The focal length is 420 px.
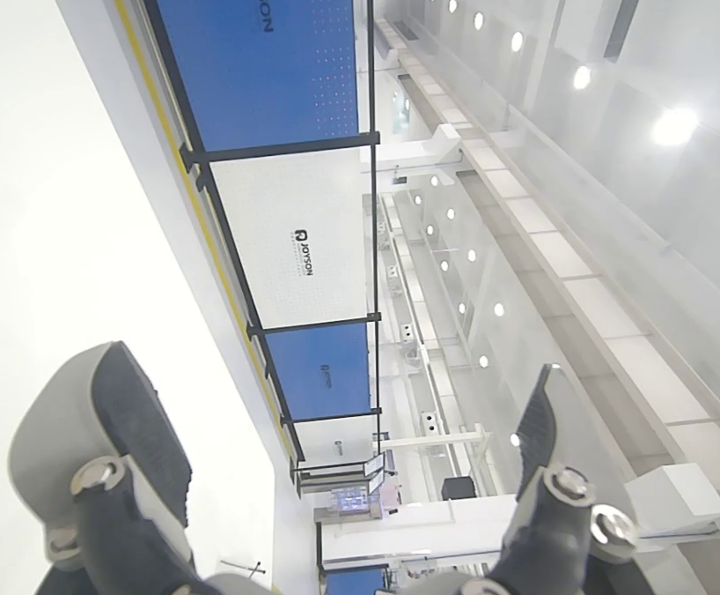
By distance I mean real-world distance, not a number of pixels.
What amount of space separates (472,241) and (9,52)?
18.450 feet

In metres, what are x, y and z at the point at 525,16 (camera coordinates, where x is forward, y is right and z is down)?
(4.496, 1.671, -2.830)

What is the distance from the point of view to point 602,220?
392.1 cm

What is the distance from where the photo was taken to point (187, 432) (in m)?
0.505

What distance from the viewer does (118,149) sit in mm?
420

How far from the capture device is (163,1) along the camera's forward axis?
1837 mm

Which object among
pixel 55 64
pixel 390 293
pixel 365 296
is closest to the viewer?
pixel 55 64

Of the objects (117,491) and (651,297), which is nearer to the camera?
(117,491)

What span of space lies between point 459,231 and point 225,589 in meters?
6.155

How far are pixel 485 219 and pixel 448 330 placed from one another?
1644 mm

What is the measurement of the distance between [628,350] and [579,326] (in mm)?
649

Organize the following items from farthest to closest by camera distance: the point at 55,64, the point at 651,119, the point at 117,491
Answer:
the point at 651,119, the point at 55,64, the point at 117,491

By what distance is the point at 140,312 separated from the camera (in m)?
0.422

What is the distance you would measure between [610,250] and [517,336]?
1.395 meters

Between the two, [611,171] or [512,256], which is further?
[512,256]

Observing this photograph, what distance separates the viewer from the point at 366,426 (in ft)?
12.332

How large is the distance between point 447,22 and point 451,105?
1.116m

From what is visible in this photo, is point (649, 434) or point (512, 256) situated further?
point (512, 256)

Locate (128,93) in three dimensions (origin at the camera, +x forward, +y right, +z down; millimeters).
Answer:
(1680, -942, -822)

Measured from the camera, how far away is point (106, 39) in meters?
1.551

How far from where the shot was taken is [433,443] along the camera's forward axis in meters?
5.007

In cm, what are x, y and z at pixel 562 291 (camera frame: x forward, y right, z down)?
(389.7, 187.4, -4.8)

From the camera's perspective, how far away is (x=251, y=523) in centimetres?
75.7
